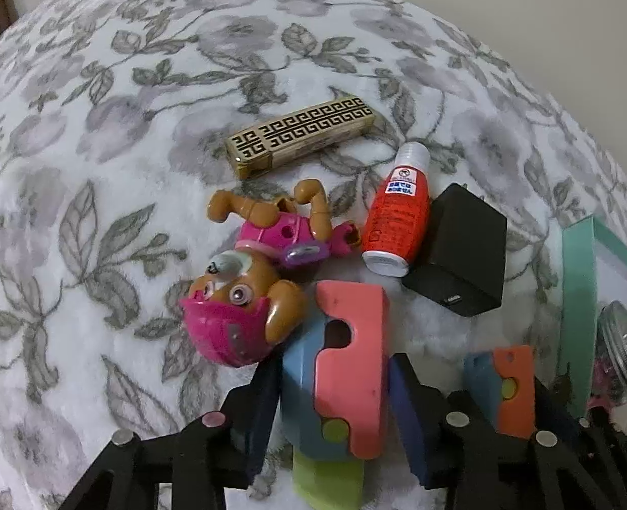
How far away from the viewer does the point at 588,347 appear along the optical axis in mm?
118

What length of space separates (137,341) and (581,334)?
0.236 meters

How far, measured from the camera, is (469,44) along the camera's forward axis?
0.238m

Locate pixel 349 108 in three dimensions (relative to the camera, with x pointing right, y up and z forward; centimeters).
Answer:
(1.9, 8.0, 15.5)

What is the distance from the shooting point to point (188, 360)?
0.116 m

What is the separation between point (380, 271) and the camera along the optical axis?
0.137 m

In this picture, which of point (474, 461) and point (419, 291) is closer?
point (474, 461)

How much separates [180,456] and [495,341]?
0.153 meters

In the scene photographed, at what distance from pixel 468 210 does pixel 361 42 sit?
16.8 cm

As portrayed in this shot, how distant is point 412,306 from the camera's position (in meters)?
0.139

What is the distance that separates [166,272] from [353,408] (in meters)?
0.096

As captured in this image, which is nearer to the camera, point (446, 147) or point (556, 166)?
point (446, 147)

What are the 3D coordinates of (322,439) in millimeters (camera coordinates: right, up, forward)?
(2, -64, 95)

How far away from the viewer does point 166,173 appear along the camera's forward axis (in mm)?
141

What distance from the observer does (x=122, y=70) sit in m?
0.163

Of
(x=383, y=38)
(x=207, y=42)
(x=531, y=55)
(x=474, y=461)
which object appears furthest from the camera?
(x=531, y=55)

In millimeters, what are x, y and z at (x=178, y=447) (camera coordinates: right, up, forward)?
(-36, -48, 63)

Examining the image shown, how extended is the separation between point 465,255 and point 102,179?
0.182 meters

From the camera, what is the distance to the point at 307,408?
99mm

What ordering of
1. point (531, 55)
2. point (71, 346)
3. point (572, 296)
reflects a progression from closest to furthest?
1. point (71, 346)
2. point (572, 296)
3. point (531, 55)

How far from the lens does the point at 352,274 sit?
0.456ft

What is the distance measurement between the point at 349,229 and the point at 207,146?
0.284 ft

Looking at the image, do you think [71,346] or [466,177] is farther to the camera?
[466,177]
